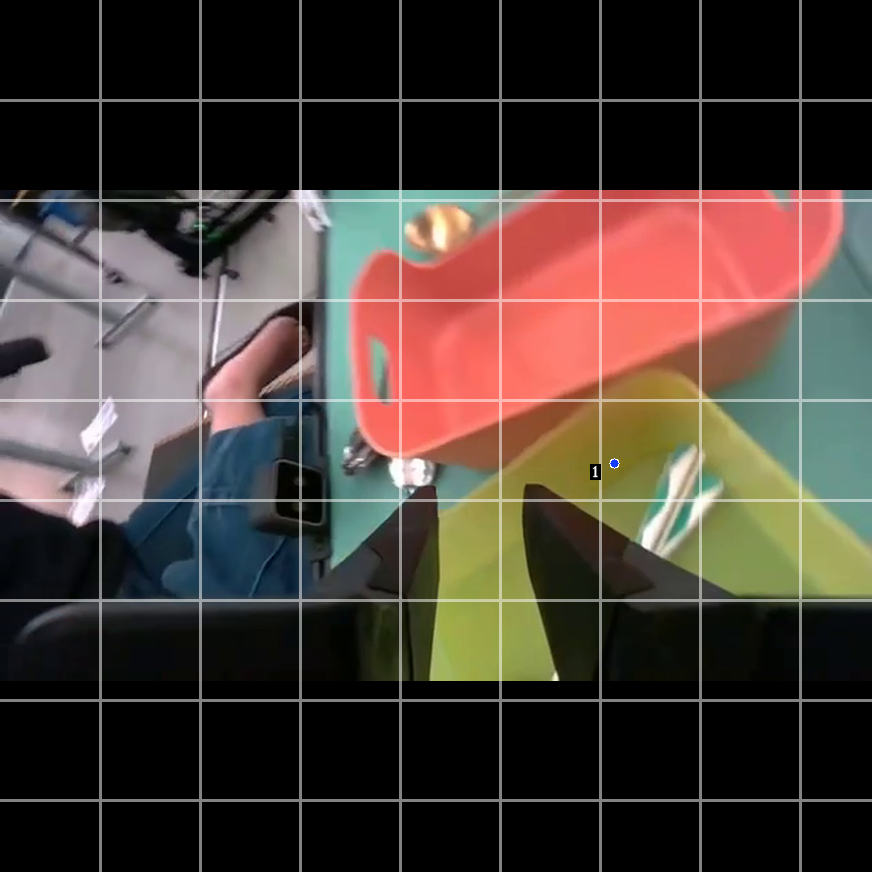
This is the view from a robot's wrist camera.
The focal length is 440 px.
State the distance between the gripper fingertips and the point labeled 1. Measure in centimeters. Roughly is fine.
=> 12 cm
